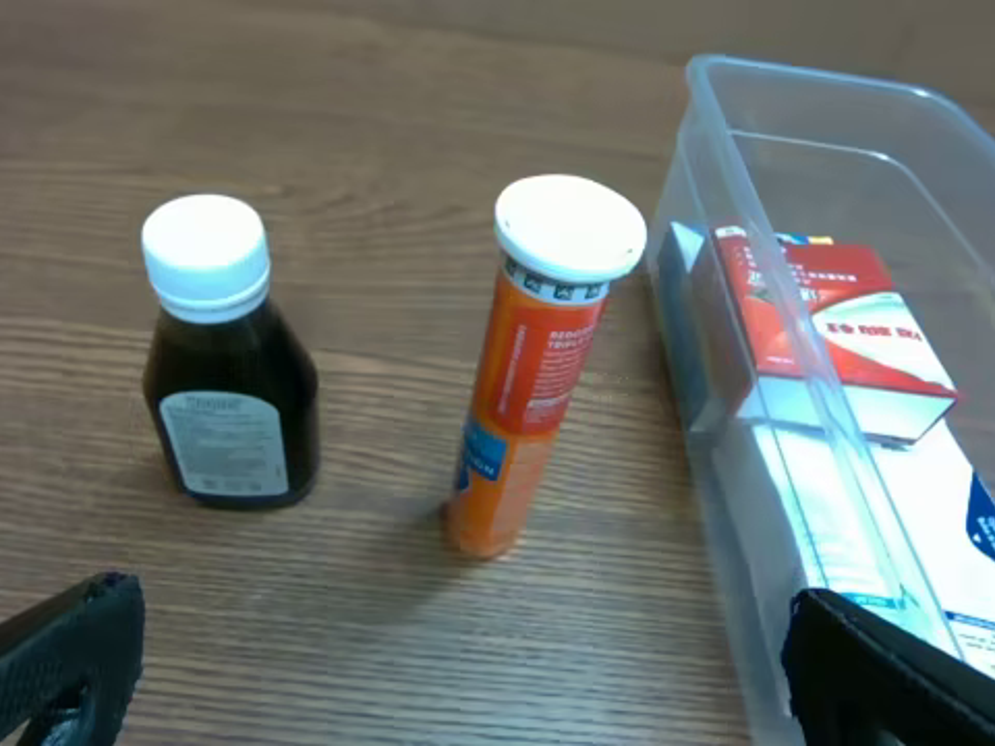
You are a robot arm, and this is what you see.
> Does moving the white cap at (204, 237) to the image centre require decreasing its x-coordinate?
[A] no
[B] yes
A
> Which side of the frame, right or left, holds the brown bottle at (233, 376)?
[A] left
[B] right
A
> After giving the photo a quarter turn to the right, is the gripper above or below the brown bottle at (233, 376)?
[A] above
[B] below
B
